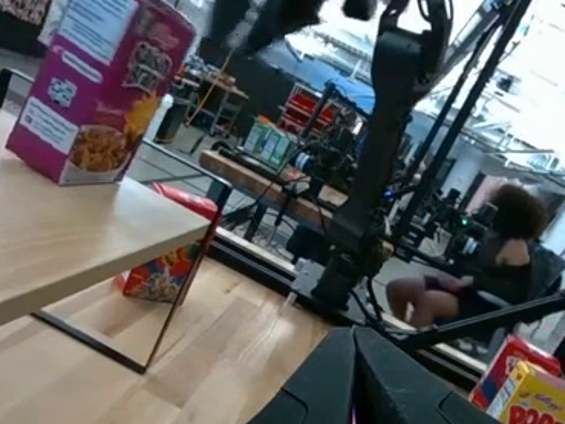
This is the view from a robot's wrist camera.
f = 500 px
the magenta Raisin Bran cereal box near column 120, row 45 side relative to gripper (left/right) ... left
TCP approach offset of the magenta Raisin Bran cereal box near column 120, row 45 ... 0.218 m
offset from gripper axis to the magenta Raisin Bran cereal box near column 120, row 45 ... 0.123 m to the left; 0.079 m up
